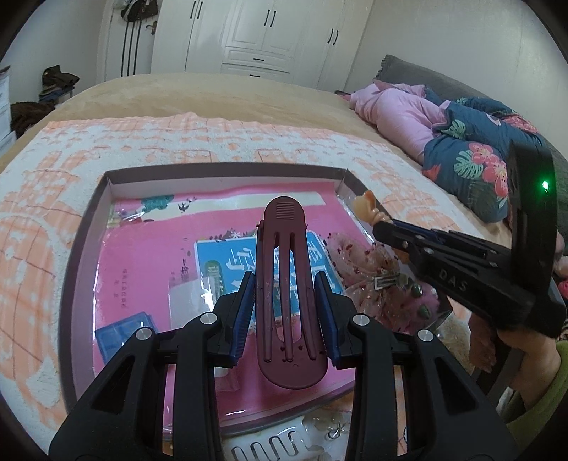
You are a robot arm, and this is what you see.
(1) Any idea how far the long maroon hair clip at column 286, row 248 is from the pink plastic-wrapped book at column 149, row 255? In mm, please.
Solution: About 123 millimetres.
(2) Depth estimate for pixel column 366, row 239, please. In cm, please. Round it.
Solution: About 25 centimetres.
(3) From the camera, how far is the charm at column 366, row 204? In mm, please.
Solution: About 190 millimetres.
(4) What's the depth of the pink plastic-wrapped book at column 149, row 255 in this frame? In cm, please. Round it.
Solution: About 16 centimetres.
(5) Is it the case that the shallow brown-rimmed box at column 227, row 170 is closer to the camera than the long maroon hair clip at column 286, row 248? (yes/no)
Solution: No.
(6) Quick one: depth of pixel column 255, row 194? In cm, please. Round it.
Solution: About 25 centimetres.
